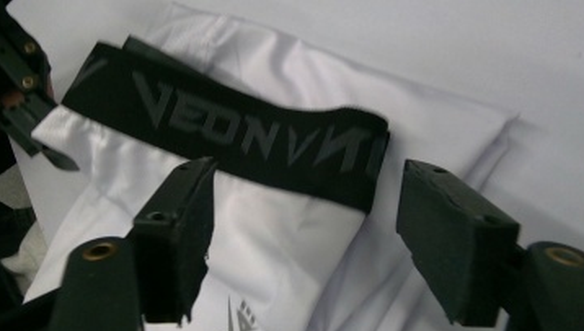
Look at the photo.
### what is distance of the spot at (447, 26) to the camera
Maybe 174 millimetres.

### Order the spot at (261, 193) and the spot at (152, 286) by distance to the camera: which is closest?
The nearer one is the spot at (152, 286).

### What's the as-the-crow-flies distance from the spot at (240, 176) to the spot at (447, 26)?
The distance is about 123 millimetres.

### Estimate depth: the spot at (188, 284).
71 millimetres, roughly.

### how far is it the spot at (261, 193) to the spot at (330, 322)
Close to 57 millimetres.

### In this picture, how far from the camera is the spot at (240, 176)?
It's 158 millimetres away.

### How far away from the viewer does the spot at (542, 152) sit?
About 135 millimetres from the camera.

